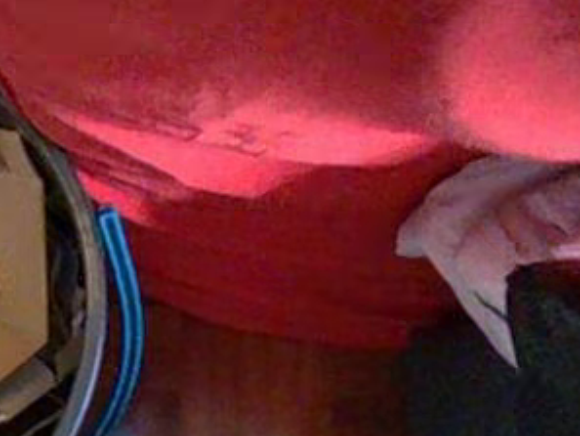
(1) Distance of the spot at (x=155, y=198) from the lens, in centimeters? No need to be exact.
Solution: 44 cm
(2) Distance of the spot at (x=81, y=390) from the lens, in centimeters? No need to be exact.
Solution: 38 cm
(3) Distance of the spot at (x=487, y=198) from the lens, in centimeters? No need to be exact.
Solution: 34 cm
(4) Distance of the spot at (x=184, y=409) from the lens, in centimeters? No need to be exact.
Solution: 68 cm
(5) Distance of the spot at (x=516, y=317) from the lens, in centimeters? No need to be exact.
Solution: 11 cm
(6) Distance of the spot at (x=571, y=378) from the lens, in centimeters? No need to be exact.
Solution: 10 cm
